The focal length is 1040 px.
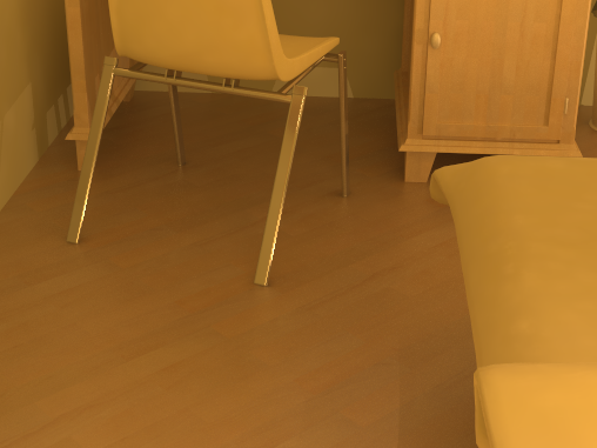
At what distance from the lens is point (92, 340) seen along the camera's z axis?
213 cm

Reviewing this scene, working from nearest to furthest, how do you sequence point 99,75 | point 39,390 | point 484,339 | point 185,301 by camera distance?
point 484,339, point 39,390, point 185,301, point 99,75

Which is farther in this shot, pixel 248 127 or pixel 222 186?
pixel 248 127

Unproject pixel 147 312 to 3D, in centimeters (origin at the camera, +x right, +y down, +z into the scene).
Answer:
(-32, 19, 223)

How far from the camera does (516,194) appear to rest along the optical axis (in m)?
1.76

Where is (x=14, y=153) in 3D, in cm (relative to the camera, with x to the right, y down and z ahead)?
(-74, -19, 276)

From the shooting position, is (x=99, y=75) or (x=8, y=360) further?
(x=99, y=75)

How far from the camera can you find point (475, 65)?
8.82ft

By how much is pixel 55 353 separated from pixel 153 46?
0.73 m

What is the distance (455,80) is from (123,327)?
111 cm

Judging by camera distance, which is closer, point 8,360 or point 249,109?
point 8,360

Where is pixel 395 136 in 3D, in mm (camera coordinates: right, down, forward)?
(295, -265, 3153)

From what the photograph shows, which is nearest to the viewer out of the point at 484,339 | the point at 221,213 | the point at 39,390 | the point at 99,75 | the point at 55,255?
the point at 484,339

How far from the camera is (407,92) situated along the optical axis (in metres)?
3.14

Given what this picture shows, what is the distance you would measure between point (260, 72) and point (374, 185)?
0.64 m

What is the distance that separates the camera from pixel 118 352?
6.87 feet

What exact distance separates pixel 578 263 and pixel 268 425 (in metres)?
0.66

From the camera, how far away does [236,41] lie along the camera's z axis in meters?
2.27

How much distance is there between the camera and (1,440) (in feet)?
6.06

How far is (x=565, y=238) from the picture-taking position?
1615 mm

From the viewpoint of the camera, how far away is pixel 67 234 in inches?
99.0

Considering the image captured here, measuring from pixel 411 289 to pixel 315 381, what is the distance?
41 centimetres

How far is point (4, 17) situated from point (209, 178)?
0.67 meters
